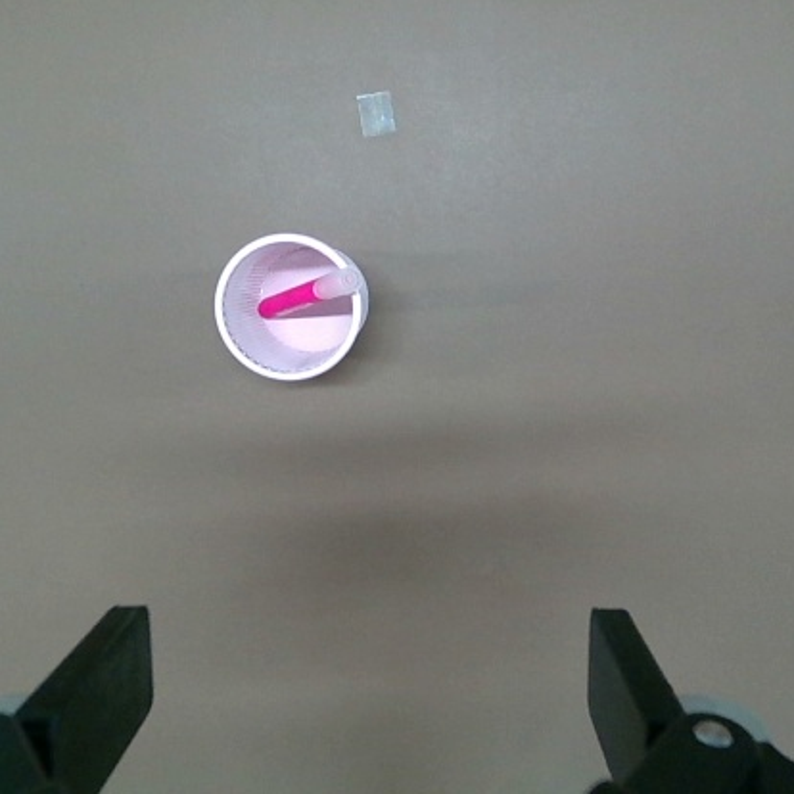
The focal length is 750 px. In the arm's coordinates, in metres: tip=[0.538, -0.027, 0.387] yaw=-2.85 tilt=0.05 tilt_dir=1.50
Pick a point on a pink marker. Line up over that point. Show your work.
Pink marker: pixel (340, 284)
Spot straight below the gripper: (415, 356)
Offset right in the picture ≈ -0.049 m
Offset up in the picture ≈ 0.056 m
Picture right, in the arm's axes = (cos(yaw), sin(yaw)) = (cos(-2.85), sin(-2.85)) = (-0.958, -0.287)
Picture up, in the arm's axes = (-sin(yaw), cos(yaw)) = (0.287, -0.958)
Move = offset right * picture right + offset up * picture up = -0.049 * (-0.958, -0.287) + 0.056 * (0.287, -0.958) = (0.063, -0.040) m
New position = tip + move = (0.538, -0.027) + (0.063, -0.040) = (0.601, -0.067) m
Distance to move = sqrt(0.063^2 + (-0.040)^2) = 0.075 m
Lined up to begin with (within 0.02 m)? 0.075 >= 0.02, so no
